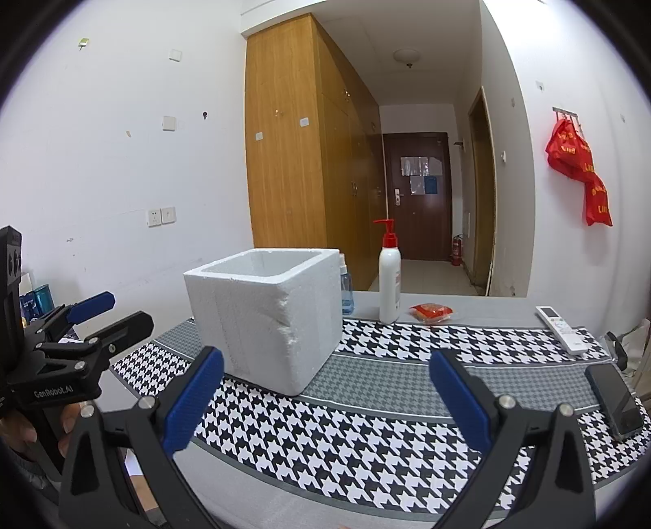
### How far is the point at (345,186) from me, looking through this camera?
74.8 inches or so.

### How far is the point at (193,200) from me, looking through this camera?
49.3 inches or so.

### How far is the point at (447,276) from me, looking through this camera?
117.8 inches or so.

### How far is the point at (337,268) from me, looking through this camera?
15.3 inches or so.

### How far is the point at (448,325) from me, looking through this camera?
17.4 inches or so.

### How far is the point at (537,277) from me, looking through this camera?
40.7 inches or so.

